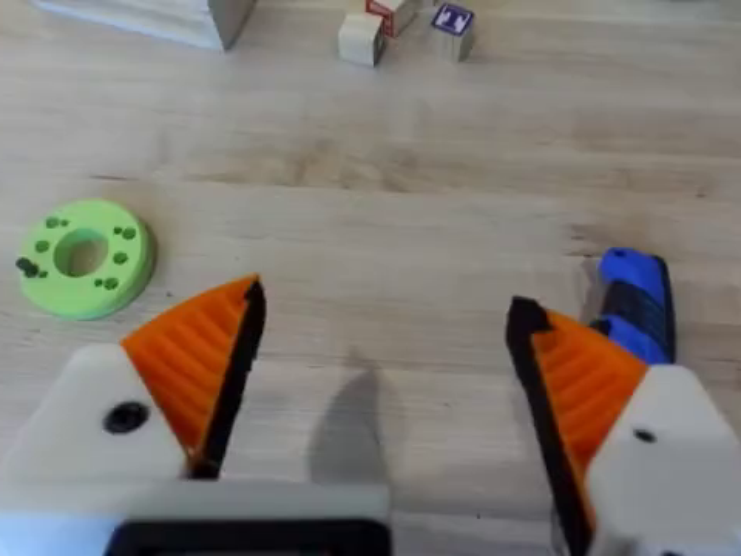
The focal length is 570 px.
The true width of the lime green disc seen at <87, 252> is 8.6 cm.
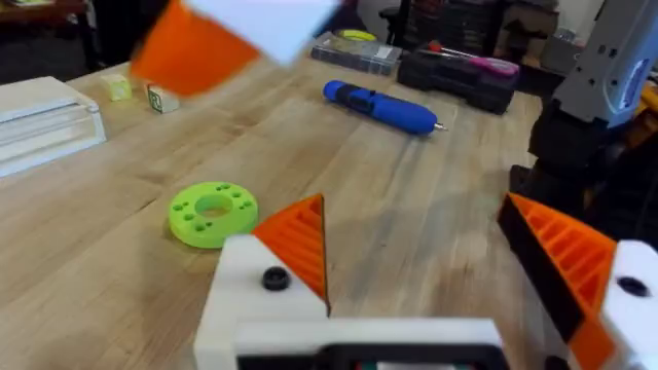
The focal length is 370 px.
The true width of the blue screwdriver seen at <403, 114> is 4.4 cm.
